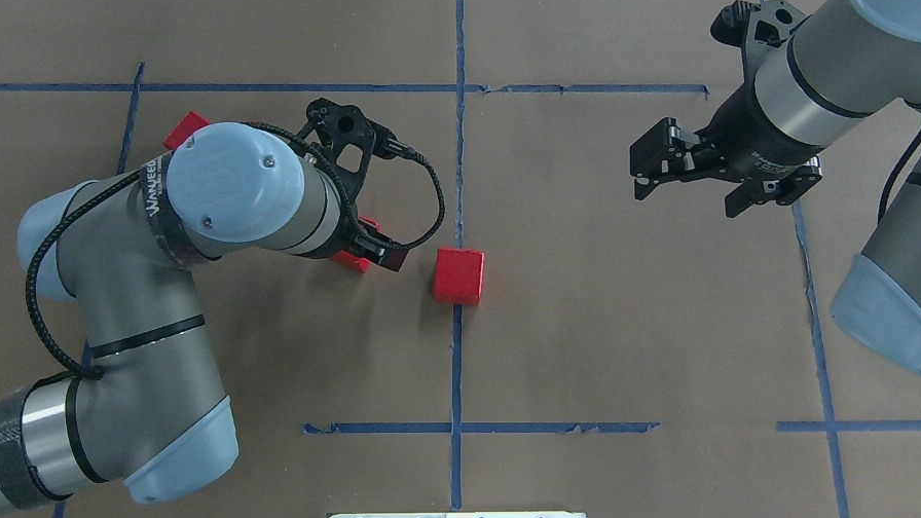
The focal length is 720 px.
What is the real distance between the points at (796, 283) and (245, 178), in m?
0.638
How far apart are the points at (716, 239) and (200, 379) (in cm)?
57.9
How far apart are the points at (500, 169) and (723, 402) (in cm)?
35.5
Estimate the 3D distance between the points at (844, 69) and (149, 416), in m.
0.495
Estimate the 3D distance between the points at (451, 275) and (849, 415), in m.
0.447
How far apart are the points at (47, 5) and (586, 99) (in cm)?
70.6
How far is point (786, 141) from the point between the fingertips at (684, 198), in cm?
15.9
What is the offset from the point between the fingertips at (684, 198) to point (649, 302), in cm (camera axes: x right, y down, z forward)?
-0.1, 12.0, 13.2
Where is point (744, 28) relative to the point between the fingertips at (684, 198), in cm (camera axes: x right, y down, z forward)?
1.3, -13.6, -11.5
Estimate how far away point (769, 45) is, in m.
0.543
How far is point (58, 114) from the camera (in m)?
0.887
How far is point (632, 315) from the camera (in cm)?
79.8
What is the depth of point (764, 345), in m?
0.789
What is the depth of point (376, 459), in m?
0.741
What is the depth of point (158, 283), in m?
0.485
